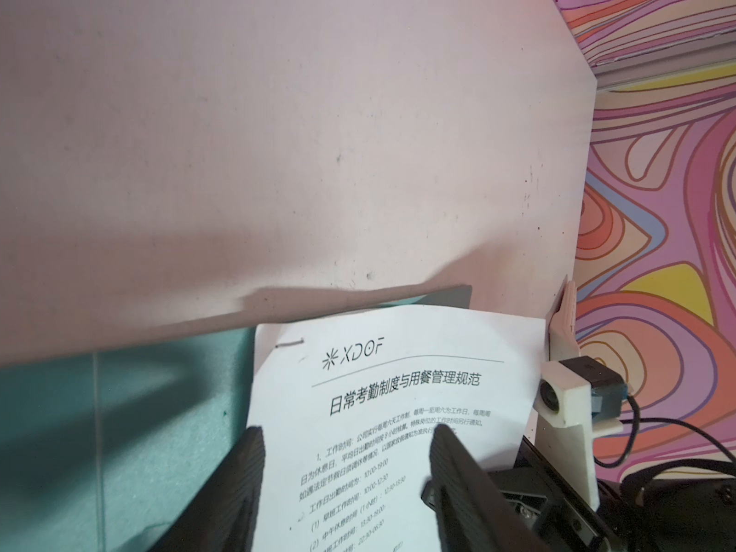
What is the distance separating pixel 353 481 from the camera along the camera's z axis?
0.16m

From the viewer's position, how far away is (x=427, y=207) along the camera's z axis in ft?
0.61

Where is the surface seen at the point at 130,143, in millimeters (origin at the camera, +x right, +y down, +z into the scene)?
(-62, -32, 75)

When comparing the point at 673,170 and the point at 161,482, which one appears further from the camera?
the point at 673,170

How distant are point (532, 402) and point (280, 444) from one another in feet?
0.62

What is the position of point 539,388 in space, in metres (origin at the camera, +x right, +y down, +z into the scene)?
(0.120, 0.074, 0.232)

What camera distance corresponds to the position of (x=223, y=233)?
0.316 ft

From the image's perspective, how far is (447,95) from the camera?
18.8 cm

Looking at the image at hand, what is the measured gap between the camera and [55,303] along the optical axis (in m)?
0.07

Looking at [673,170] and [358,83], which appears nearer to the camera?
[358,83]

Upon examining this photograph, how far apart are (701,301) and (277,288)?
0.70 m

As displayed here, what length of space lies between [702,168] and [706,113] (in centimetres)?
7.5

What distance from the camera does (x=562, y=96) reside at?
38.1 cm

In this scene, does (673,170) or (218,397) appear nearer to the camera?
(218,397)

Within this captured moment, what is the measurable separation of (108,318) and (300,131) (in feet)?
0.27

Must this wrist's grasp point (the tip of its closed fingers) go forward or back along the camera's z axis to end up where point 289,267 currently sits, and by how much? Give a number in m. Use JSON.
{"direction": "forward", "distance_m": 0.023}

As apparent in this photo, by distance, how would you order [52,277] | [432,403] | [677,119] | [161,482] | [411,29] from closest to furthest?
[52,277] < [161,482] < [411,29] < [432,403] < [677,119]

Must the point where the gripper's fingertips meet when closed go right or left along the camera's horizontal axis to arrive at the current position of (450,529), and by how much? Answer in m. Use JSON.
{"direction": "right", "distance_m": 0.030}

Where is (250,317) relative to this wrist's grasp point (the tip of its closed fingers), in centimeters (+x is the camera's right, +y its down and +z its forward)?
(-3.4, -3.6, 1.4)

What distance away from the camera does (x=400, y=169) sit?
0.16 metres

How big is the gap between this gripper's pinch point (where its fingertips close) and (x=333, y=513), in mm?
87

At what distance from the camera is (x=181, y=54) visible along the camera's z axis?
81mm

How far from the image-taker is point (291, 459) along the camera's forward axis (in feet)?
0.43

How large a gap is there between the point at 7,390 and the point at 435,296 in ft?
0.62

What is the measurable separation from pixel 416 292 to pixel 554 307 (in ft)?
1.33

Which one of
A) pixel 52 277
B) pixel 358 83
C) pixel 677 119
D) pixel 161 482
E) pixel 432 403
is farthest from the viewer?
pixel 677 119

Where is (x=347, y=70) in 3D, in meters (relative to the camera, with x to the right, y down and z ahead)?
(-0.009, -0.079, 0.126)
